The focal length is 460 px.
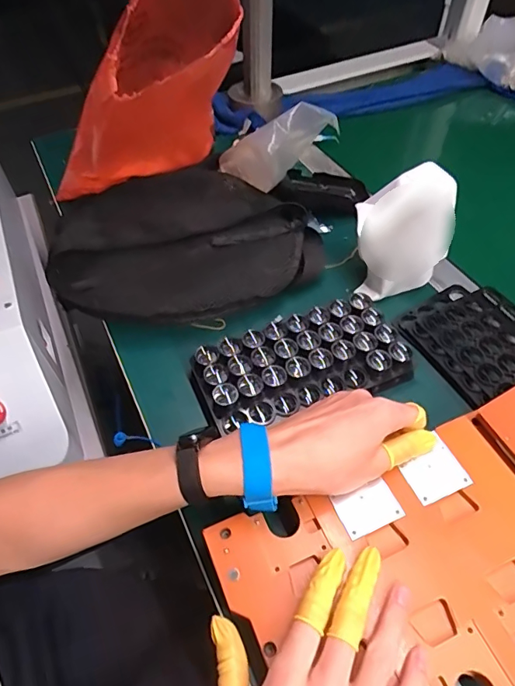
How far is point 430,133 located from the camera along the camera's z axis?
1.035 m

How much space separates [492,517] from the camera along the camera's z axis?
13.18 inches

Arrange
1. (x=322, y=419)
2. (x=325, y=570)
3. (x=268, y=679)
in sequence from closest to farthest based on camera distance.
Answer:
(x=268, y=679)
(x=325, y=570)
(x=322, y=419)

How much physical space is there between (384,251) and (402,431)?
206 mm

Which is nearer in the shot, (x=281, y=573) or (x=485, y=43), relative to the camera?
(x=281, y=573)

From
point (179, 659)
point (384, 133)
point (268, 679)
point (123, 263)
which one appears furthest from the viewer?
point (384, 133)

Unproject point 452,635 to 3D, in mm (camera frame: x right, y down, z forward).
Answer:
(122, 185, 292)

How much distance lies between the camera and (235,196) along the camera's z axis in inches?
21.85

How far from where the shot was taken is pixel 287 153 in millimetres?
568

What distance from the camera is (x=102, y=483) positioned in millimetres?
311

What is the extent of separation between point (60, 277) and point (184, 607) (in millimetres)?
387

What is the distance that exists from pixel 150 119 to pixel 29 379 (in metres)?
0.311

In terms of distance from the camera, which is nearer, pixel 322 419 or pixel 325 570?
pixel 325 570

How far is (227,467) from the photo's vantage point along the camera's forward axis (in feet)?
1.026

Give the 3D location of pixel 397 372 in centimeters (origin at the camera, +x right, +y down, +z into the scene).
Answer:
(13.0, 2.7, 43.3)

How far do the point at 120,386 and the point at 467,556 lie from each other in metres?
1.001

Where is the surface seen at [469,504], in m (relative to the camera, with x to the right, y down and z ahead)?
(0.155, 0.118, 0.342)

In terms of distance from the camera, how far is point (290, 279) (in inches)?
20.01

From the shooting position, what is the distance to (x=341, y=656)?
265 mm

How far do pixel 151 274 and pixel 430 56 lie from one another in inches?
30.91

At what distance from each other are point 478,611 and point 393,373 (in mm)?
198

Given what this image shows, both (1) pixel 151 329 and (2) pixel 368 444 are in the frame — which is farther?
(1) pixel 151 329

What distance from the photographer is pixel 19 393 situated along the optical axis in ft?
1.663
